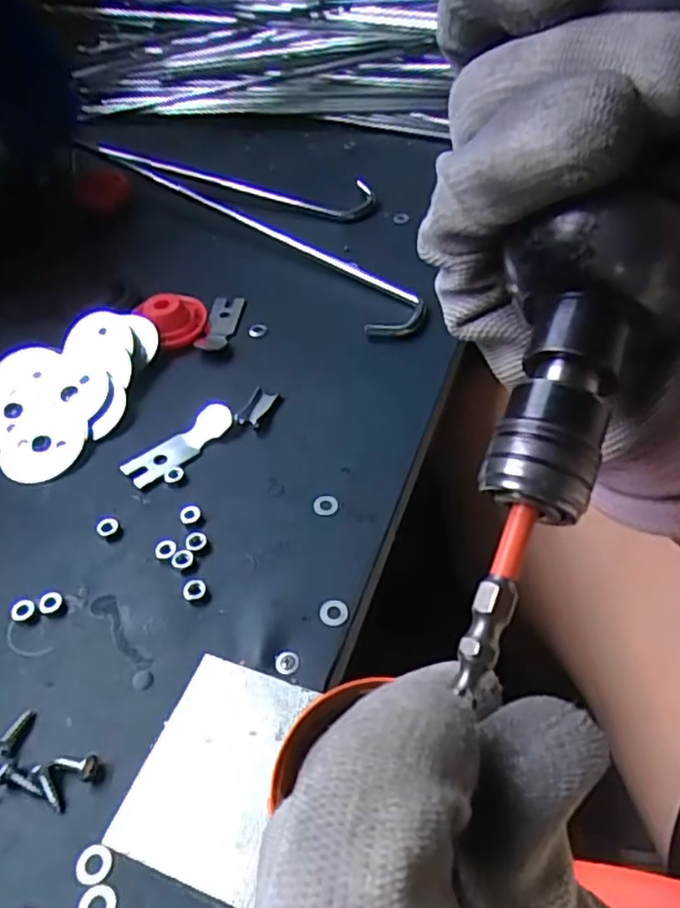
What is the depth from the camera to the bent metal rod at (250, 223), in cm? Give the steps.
Edge pixels: (78, 147), (424, 326)
Actual size across the line of sight ≈ 28.7 cm
Size in the image = √((424 - 78)² + (326 - 147)²) = 390 px
Focal length ≈ 660 px
Distance from the camera = focal length · actual size / size in the image = 660 · 28.7 / 390 = 48.6 cm
